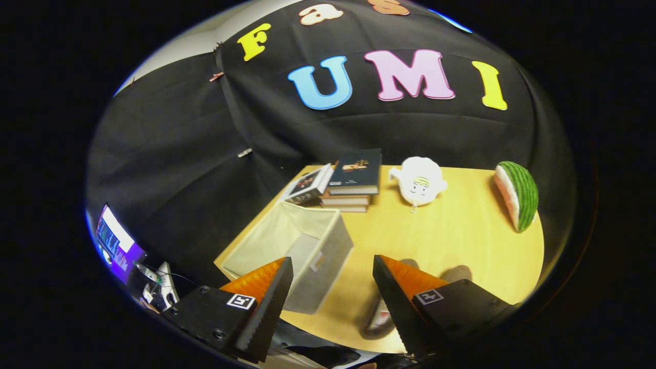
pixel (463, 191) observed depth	47.1 centimeters
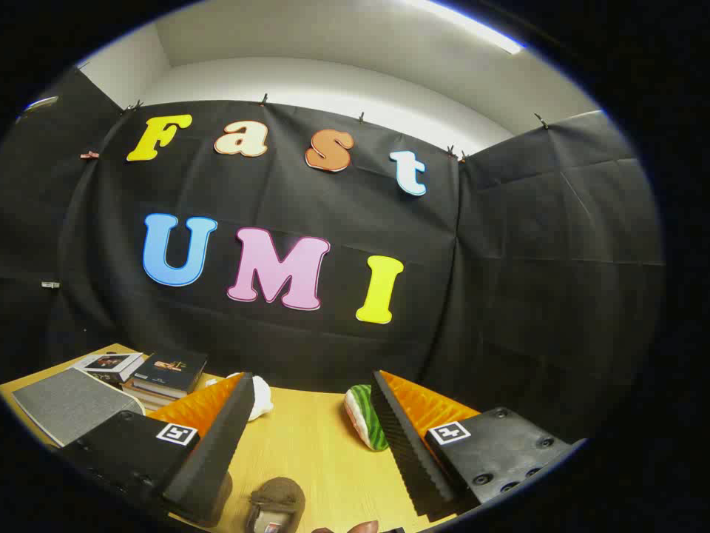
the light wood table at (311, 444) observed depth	43.8 centimeters
